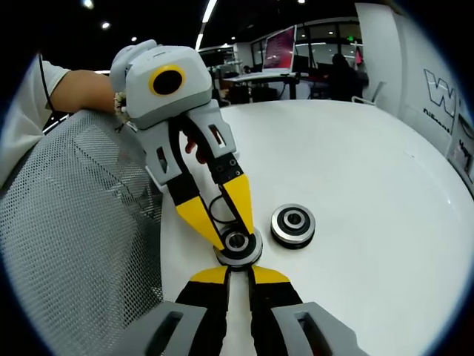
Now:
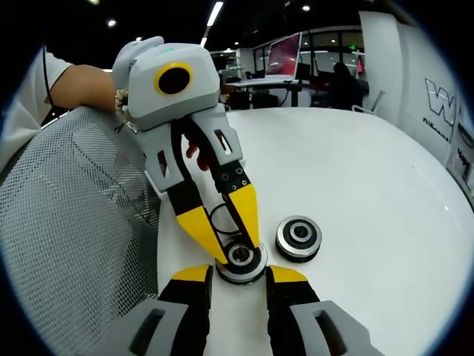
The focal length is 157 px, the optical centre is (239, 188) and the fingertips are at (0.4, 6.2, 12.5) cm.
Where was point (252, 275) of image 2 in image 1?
[248, 260]
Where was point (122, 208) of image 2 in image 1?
[127, 204]
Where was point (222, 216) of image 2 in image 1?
[220, 207]
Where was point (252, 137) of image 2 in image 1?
[248, 130]
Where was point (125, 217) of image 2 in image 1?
[129, 212]
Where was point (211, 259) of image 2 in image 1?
[209, 247]
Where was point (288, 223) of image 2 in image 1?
[282, 211]
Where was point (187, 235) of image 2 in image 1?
[185, 224]
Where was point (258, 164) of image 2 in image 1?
[254, 156]
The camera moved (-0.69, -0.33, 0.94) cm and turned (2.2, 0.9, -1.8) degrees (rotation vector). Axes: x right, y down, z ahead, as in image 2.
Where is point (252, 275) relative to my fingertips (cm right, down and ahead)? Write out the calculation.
Same point in image 1: (248, 260)
Lens distortion: too large to triangulate
Depth ≈ 10.3 cm
Right of the camera ≈ 1.0 cm
Down from the camera ≈ 6.4 cm
From the fingertips = (right, down, depth) − fingertips = (1.0, 6.4, 10.3) − (0.4, 6.2, 12.5) = (0.6, 0.2, -2.2) cm
Is that point where the fingertips would close? yes
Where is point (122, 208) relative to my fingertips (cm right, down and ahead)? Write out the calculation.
Same point in image 1: (127, 204)
Lens distortion: too large to triangulate
Depth ≈ 15.9 cm
Right of the camera ≈ -14.9 cm
Down from the camera ≈ 2.5 cm
From the fingertips = (right, down, depth) − fingertips = (-14.9, 2.5, 15.9) − (0.4, 6.2, 12.5) = (-15.3, -3.7, 3.4) cm
Is that point where the fingertips would close? no
